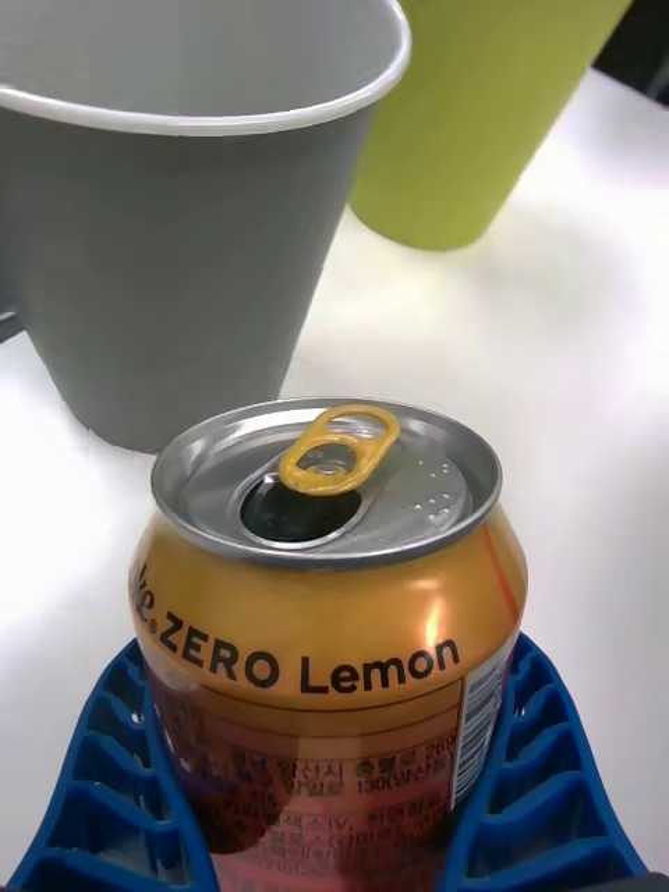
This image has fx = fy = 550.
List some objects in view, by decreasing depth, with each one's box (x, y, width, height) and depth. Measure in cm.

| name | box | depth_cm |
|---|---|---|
| green cup | [351, 0, 279, 249] | 38.4 |
| gray paper cup | [0, 0, 410, 452] | 17.5 |

